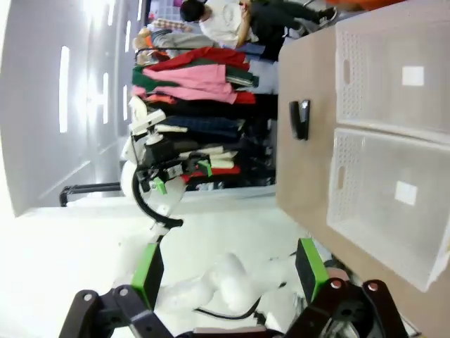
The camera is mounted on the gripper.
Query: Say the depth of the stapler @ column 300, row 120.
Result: 70.2 cm
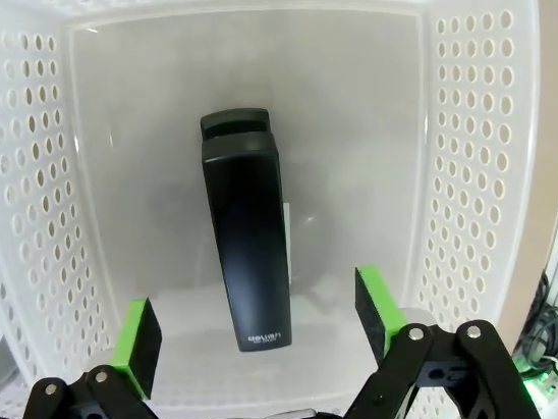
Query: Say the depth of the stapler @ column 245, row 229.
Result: 14.2 cm
